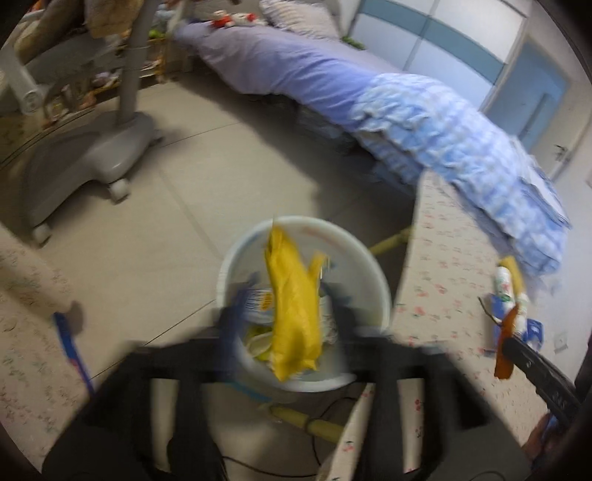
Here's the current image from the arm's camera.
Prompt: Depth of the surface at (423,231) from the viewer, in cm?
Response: Approx. 30.2 centimeters.

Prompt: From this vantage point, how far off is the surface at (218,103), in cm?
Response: Approx. 97.2 centimeters.

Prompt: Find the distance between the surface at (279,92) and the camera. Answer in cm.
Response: Approx. 74.0 centimeters.

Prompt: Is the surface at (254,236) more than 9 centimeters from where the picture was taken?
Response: Yes.

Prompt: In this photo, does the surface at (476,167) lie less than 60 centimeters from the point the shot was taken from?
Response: Yes.

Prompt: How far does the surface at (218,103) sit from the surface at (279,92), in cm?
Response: Approx. 40.8 centimeters.

